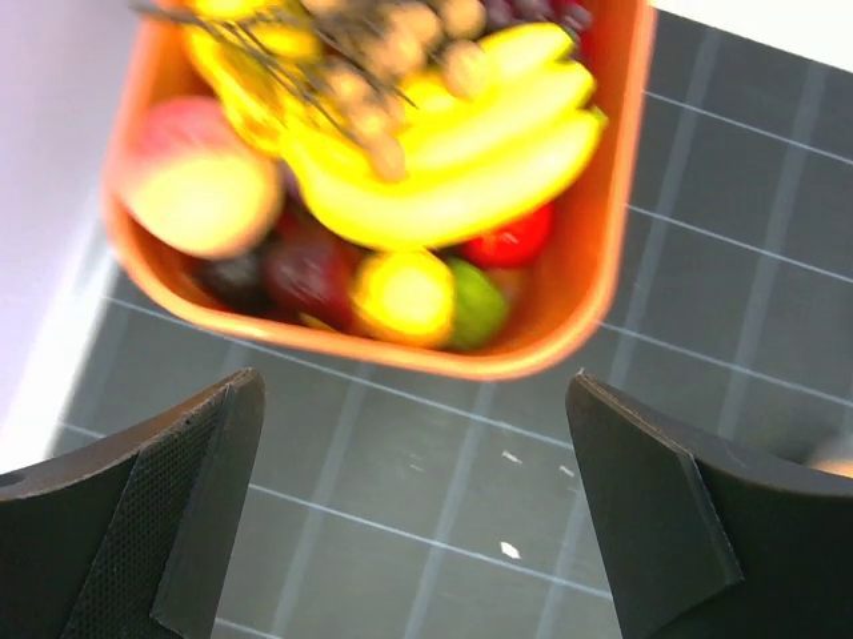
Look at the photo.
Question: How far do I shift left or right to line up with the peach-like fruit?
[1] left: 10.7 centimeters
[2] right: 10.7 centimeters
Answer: [1]

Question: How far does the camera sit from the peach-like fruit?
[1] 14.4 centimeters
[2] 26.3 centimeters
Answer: [2]

